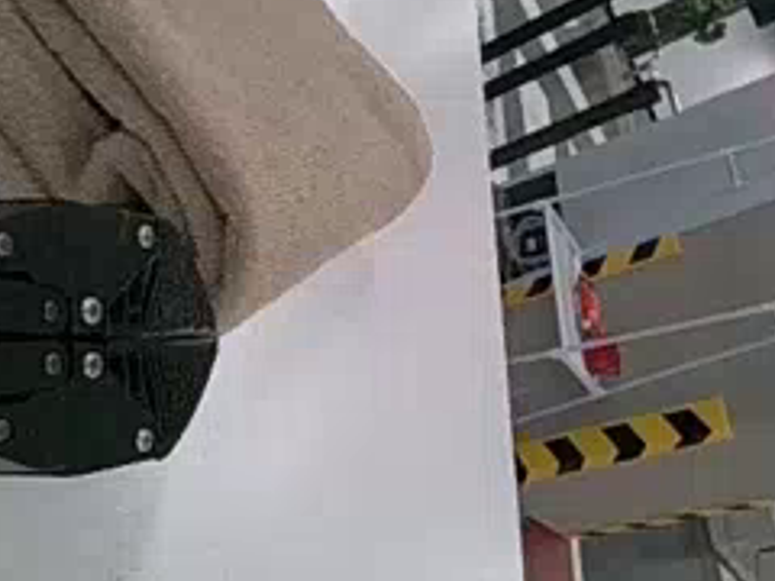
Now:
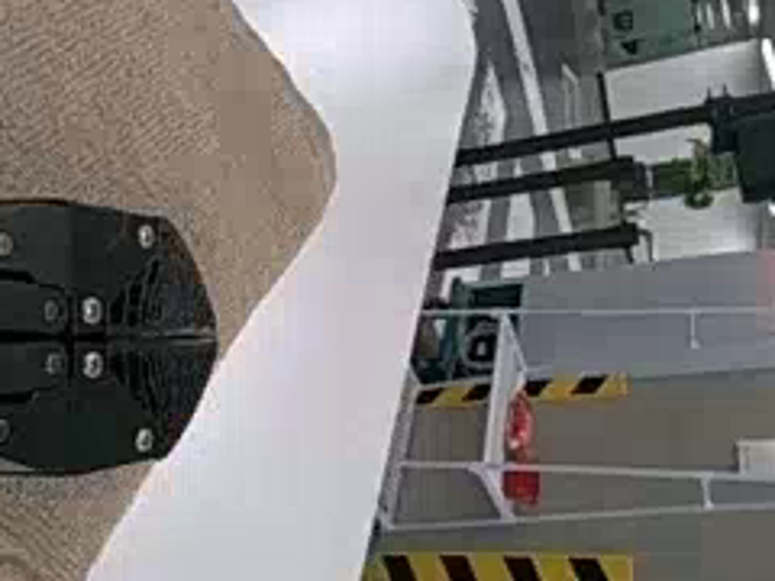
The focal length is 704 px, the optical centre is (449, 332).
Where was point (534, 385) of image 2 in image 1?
[592, 265]
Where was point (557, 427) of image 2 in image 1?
[622, 299]
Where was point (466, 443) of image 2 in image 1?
[542, 334]
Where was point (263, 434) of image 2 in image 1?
[414, 338]
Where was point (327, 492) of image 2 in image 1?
[469, 375]
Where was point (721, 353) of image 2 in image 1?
[767, 184]
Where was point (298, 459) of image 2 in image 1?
[443, 353]
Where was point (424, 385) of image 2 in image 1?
hidden
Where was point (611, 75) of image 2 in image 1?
out of view
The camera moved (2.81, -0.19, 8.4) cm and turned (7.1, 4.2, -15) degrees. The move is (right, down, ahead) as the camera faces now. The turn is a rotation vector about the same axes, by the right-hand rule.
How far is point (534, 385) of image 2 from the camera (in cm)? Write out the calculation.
Same point in image 1: (592, 265)
Lens distortion: small
With the camera's turn undone = (592, 265) rotated by (-7.1, -4.2, 15) degrees = (540, 384)
Parallax in x = 540 - 534 = 6 px, too small to triangulate
Depth ≈ 238.3 cm
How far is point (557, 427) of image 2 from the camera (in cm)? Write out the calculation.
Same point in image 1: (622, 299)
Lens distortion: small
With the camera's turn undone = (622, 299) rotated by (-7.1, -4.2, 15) degrees = (561, 424)
Parallax in x = 561 - 557 = 4 px, too small to triangulate
Depth ≈ 224.3 cm
